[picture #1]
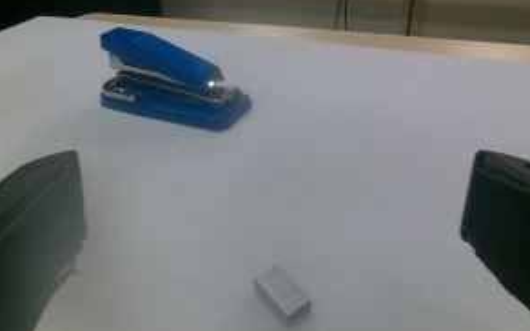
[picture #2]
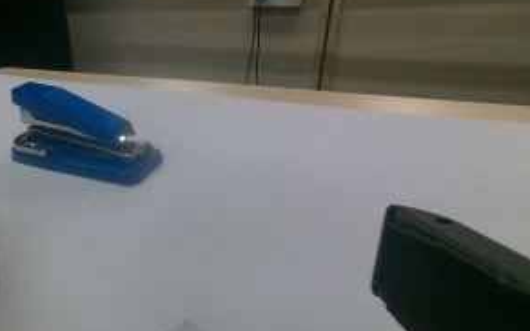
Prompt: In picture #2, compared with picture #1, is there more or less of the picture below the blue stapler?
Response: less

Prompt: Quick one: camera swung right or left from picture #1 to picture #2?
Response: right

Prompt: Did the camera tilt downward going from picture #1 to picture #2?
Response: no

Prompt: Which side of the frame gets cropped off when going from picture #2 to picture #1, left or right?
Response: right

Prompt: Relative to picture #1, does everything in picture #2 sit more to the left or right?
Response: left

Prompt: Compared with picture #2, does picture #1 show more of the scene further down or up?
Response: down

